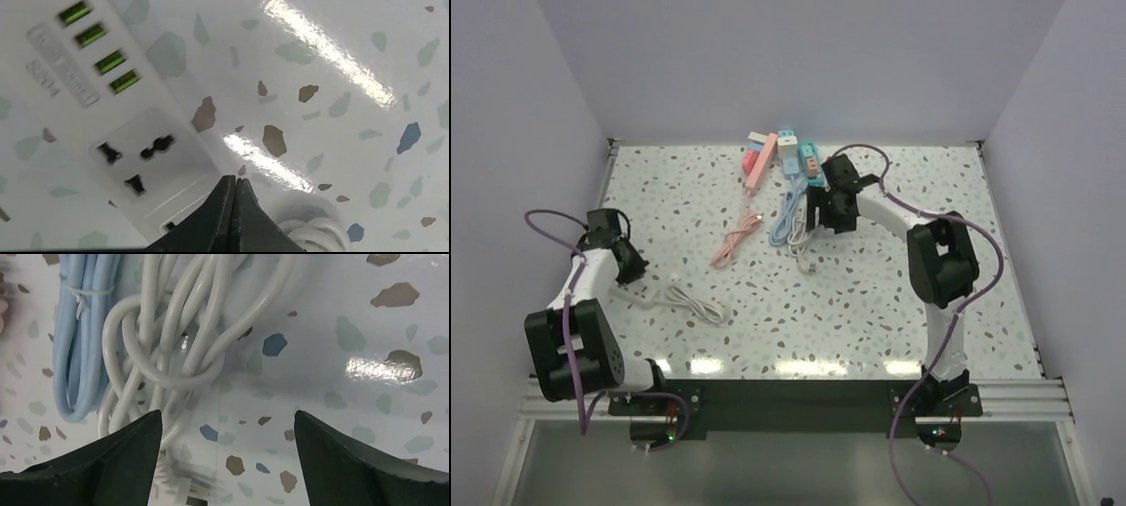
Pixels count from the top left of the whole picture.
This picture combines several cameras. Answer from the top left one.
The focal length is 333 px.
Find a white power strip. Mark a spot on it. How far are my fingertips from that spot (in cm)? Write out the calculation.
Where the fingertips would meet: pixel (235, 183), depth: about 14.8 cm
White power strip: pixel (112, 117), depth: about 17.0 cm
Ahead = object depth - fingertip depth = 17.0 - 14.8 = 2.2 cm
Right of the fingertips: about -6.4 cm
Down from the fingertips: about -3.0 cm
Distance = sqrt(ahead^2 + right^2 + down^2) = sqrt(2.2^2 + (-6.4)^2 + (-3.0)^2) = 7.4 cm
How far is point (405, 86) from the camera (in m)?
0.19
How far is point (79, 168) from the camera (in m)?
0.18
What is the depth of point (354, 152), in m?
0.20
